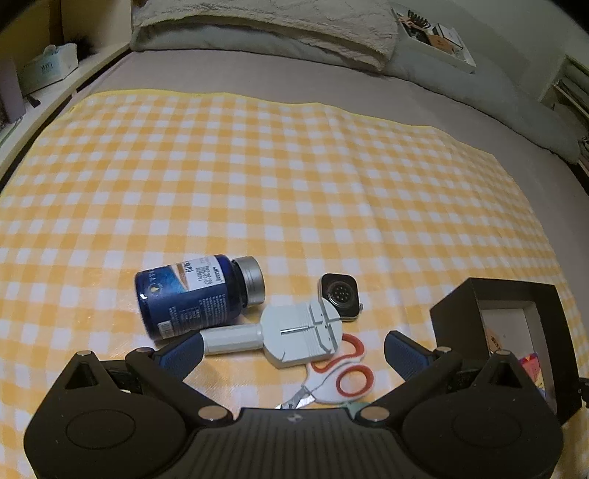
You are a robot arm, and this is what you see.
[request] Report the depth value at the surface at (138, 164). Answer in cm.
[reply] ~28.2 cm
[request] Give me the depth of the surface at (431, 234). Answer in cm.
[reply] ~33.5 cm
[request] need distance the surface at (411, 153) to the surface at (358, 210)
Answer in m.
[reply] ~0.214 m
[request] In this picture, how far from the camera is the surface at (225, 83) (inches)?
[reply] ~17.4 in
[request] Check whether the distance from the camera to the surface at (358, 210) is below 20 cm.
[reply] nope
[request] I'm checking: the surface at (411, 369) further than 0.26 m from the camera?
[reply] nope
